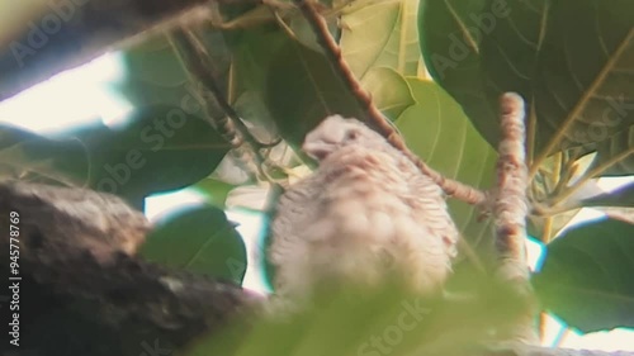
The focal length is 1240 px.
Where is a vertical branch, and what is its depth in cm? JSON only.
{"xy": [514, 214], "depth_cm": 62.3}
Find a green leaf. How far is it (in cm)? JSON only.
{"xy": [372, 326], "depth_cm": 35.7}
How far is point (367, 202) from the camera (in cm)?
63.7
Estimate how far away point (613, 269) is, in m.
0.696
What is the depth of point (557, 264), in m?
0.688
